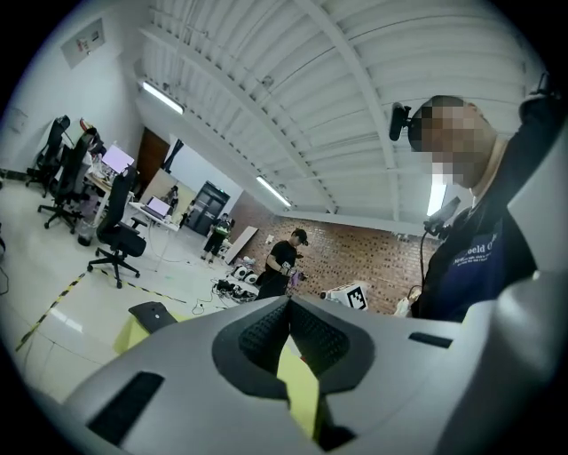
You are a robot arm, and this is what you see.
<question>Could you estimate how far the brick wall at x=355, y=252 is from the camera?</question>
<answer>8.4 ft</answer>
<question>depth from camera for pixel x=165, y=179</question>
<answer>12.9 ft</answer>
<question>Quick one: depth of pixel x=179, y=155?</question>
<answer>16.7 ft</answer>
